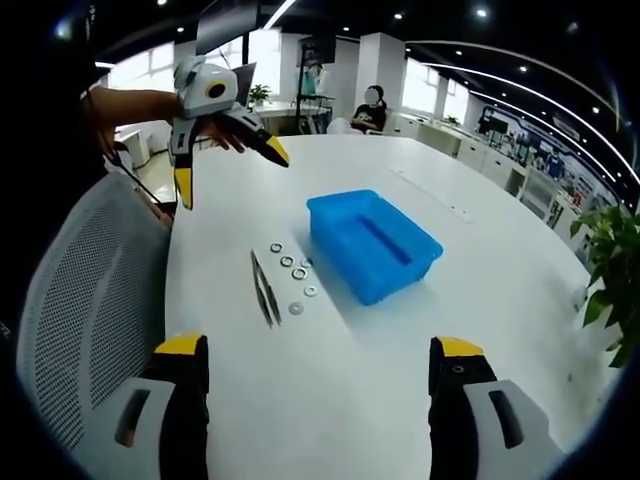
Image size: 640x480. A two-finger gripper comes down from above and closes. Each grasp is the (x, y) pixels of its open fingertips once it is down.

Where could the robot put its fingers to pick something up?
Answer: [[382, 271], [414, 299]]

